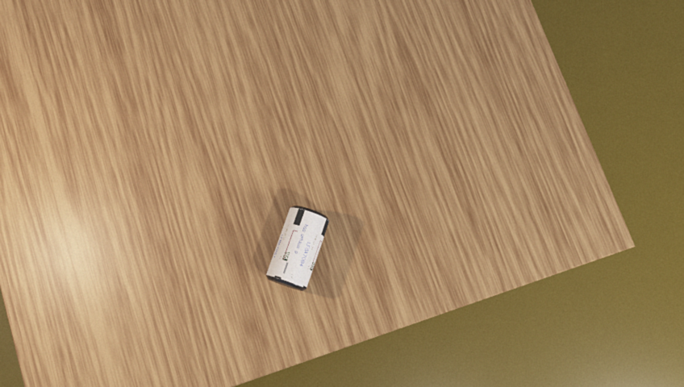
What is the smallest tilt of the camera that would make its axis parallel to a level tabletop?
78°
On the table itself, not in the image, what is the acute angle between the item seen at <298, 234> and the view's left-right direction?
71°
